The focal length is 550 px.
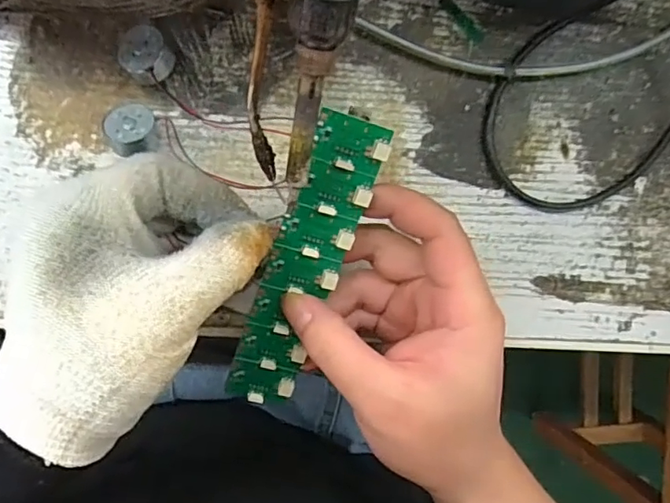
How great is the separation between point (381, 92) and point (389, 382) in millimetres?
153

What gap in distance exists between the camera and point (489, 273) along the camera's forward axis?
0.311 m

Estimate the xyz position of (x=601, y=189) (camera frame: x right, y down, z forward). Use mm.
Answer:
(148, -35, 312)

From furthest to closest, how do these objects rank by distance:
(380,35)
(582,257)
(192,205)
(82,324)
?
(582,257) → (380,35) → (192,205) → (82,324)

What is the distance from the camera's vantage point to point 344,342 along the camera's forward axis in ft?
0.725

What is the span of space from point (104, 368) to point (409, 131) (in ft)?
0.631

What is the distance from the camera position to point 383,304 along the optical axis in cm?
25.9

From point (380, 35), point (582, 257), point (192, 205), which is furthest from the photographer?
point (582, 257)

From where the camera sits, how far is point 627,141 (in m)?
0.314

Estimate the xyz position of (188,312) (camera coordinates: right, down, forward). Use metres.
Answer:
(-0.051, 0.021, 0.188)

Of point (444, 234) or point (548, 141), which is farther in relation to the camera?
point (548, 141)

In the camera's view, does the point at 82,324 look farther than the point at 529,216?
No

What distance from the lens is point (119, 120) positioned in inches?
10.00

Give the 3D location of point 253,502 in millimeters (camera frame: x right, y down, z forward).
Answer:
(-56, 172, 373)

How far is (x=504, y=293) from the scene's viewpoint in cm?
31.1

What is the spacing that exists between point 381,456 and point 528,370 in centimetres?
111.3

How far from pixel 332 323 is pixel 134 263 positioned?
82 mm

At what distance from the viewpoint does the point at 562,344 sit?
0.318 m

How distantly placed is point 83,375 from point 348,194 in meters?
0.120

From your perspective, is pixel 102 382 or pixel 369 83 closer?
pixel 102 382

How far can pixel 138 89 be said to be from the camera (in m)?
0.269

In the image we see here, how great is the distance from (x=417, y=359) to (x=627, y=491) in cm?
80.4

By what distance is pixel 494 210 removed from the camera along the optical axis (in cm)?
30.6
